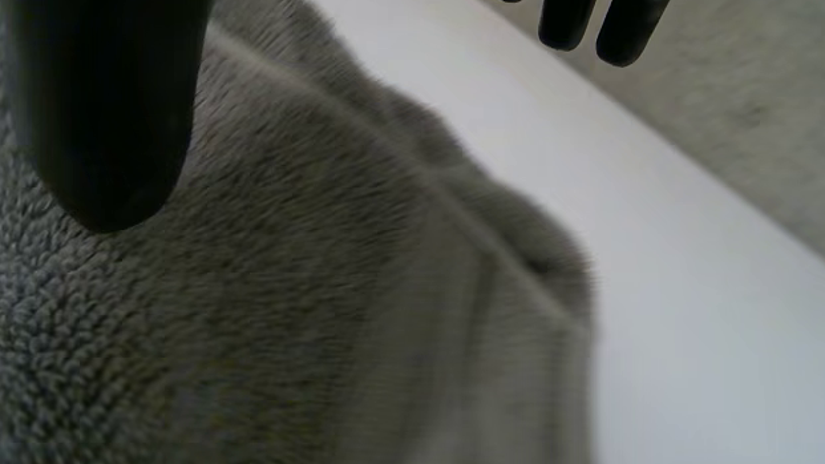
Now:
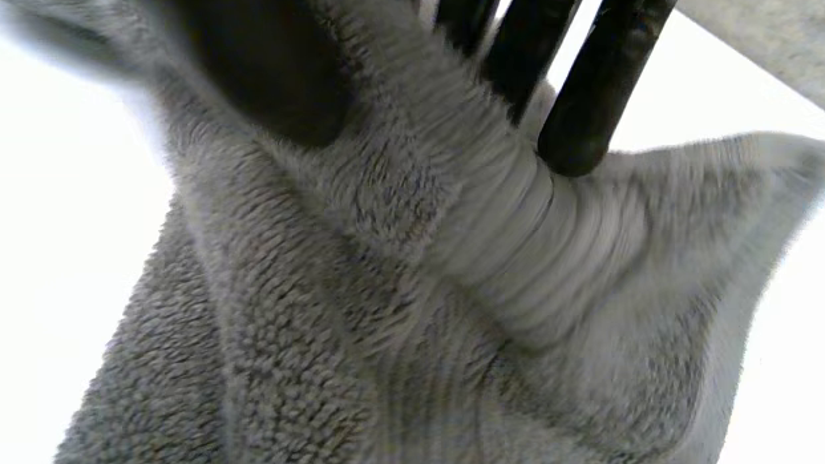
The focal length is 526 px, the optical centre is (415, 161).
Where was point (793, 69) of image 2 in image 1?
[718, 160]
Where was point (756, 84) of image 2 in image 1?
[684, 173]
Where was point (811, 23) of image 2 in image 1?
[731, 117]
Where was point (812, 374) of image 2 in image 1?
out of view
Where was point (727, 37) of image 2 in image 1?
[656, 126]
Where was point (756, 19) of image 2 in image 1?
[682, 110]
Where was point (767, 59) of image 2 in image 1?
[693, 149]
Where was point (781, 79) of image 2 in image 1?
[707, 169]
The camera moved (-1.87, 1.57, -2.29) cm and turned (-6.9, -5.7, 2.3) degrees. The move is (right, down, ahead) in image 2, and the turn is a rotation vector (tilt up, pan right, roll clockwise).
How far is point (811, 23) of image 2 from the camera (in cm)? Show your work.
In image 1: (731, 117)
Lens distortion: small
With the camera's turn undone = (731, 117) rotated by (6.9, 5.7, -2.3) degrees = (811, 32)
Shift in y = 32 − 23 = 9 px, too small to triangulate
Depth by eye ≈ 51.3 cm
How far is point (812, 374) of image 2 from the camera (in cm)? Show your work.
In image 1: out of view, so can't triangulate
Depth by eye ≈ 22.0 cm
